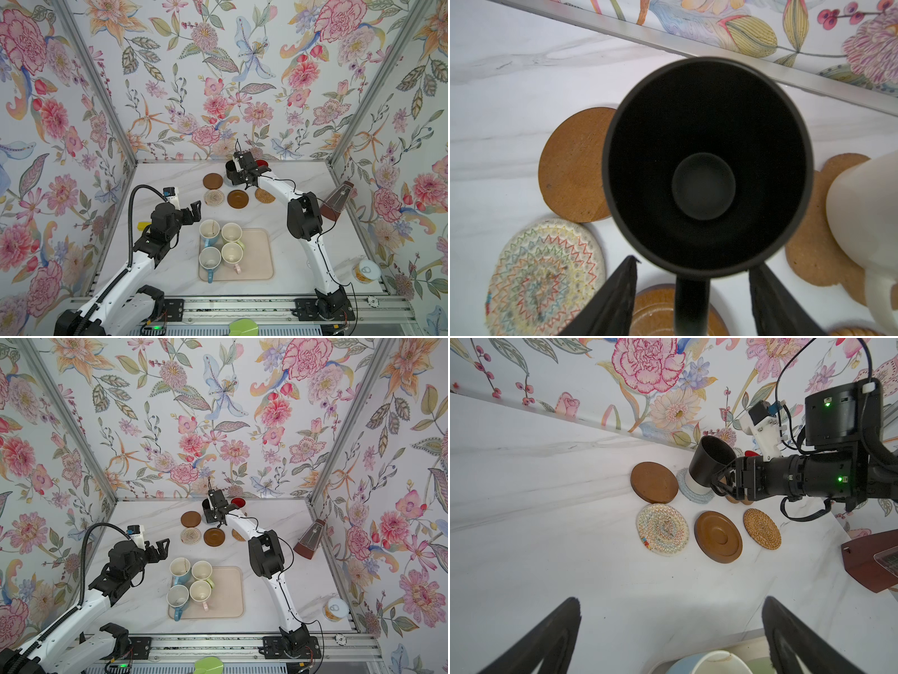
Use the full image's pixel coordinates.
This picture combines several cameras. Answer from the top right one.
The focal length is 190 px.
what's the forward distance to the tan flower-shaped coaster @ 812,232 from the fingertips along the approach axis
Around 5.8 centimetres.
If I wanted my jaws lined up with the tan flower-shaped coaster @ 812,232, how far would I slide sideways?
10.4 centimetres to the right.
